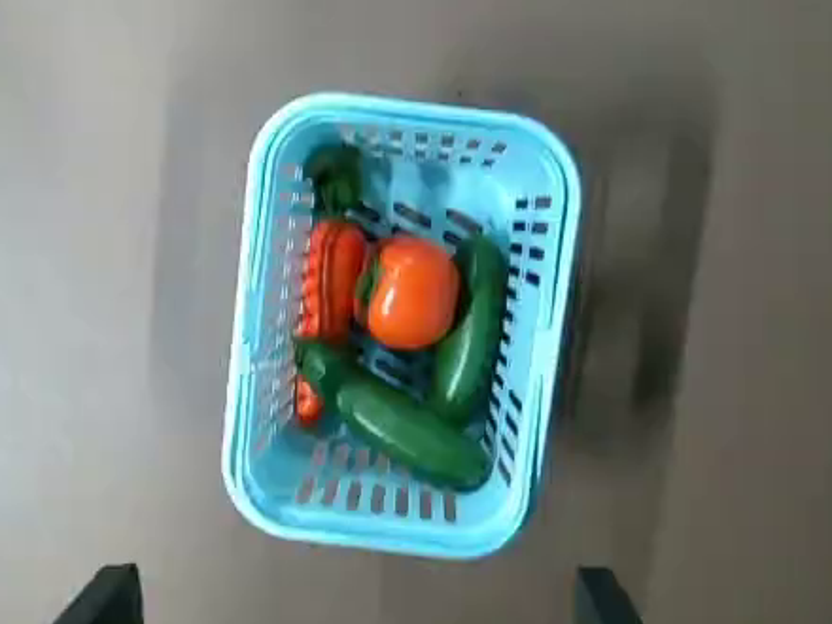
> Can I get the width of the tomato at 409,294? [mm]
71
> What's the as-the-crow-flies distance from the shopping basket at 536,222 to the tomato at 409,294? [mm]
100
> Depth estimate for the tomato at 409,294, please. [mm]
517
